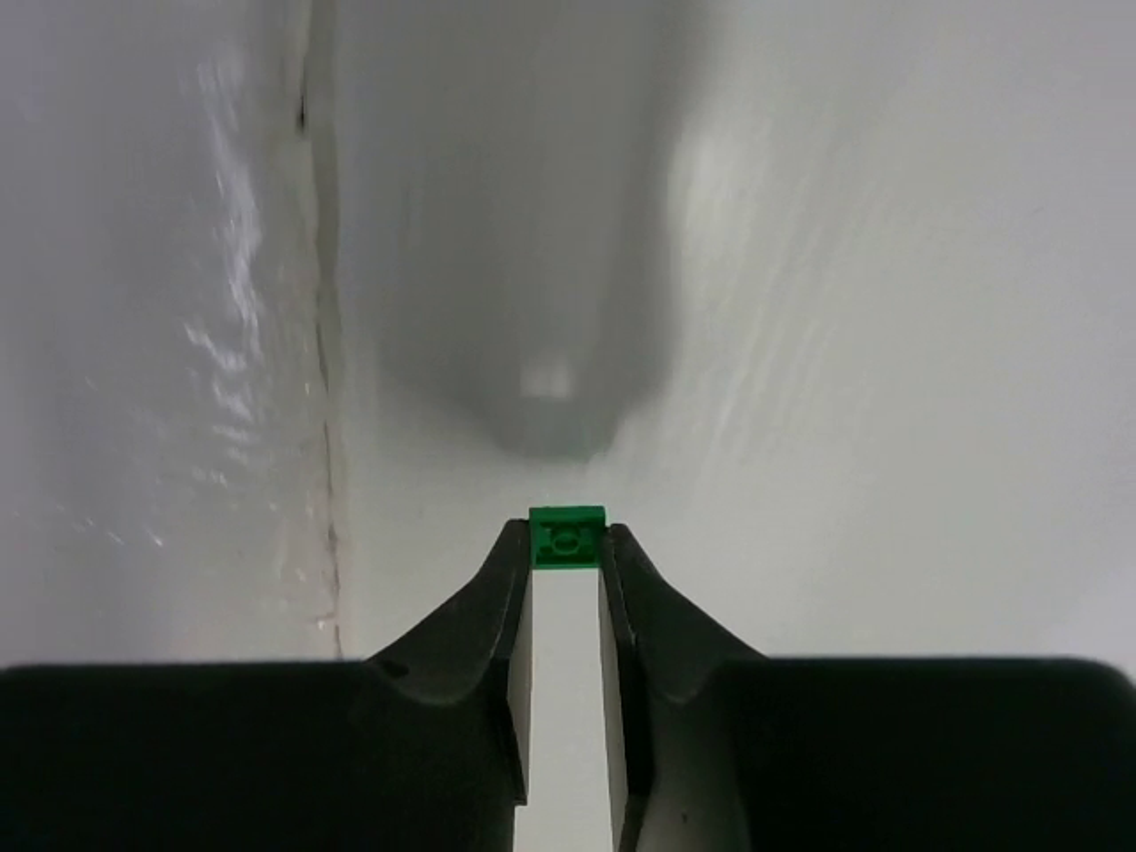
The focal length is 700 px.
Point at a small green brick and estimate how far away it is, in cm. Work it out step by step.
Position in the image: (565, 533)
Endpoints: (568, 506), (568, 568)
Size in pixels = 568 - 506 = 62 px
Actual size ≈ 1.3 cm
Depth = focal length · actual size / size in pixels = 700 · 1.3 / 62 = 14.7 cm
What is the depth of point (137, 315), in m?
0.137
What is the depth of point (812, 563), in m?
0.187
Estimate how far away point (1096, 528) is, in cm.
18.4
